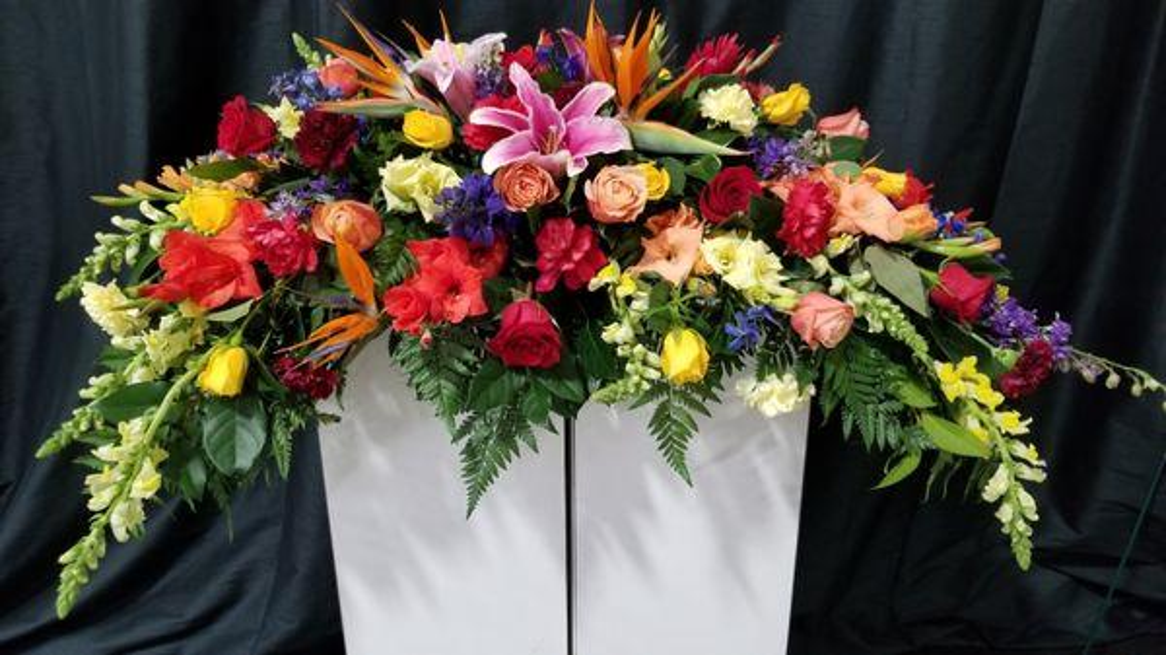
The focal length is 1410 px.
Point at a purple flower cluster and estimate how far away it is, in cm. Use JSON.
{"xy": [1025, 327], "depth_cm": 146.2}
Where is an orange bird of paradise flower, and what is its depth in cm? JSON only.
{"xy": [352, 321], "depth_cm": 137.7}
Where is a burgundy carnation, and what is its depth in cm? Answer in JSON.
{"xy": [807, 218], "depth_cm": 139.4}
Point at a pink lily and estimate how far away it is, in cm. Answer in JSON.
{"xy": [552, 129], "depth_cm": 141.6}
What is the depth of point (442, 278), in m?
1.352
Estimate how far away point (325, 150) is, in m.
1.465
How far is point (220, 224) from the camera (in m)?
1.446
